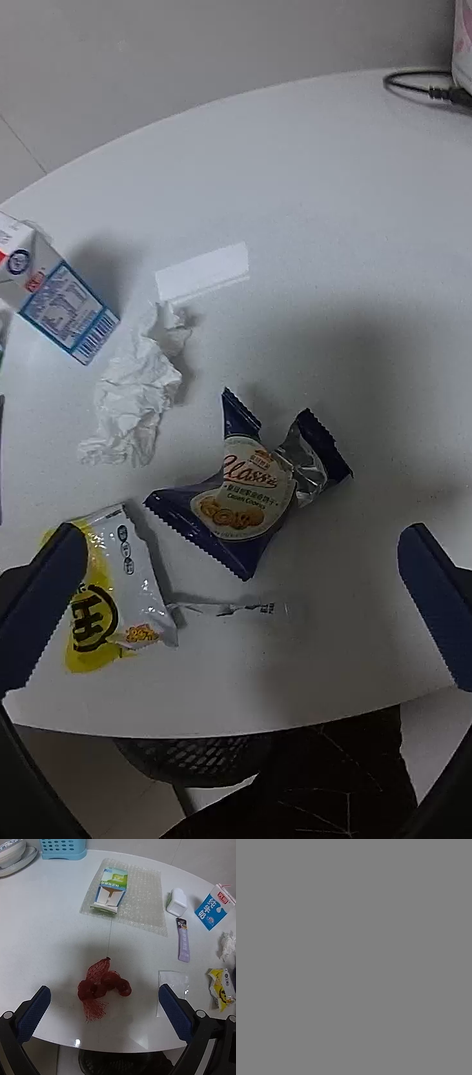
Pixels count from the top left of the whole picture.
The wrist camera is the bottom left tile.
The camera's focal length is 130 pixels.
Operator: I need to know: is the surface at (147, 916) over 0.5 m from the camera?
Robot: No
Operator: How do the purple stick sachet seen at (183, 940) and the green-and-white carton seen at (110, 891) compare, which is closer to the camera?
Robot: The green-and-white carton
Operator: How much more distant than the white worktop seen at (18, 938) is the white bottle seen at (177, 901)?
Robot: 0.044 m
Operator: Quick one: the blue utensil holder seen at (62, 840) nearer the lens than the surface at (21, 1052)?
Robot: No
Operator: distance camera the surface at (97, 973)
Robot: 0.185 m
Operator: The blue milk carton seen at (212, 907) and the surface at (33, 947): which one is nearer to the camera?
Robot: The surface at (33, 947)
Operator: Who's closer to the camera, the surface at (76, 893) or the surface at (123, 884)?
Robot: The surface at (123, 884)
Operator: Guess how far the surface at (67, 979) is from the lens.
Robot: 0.192 m
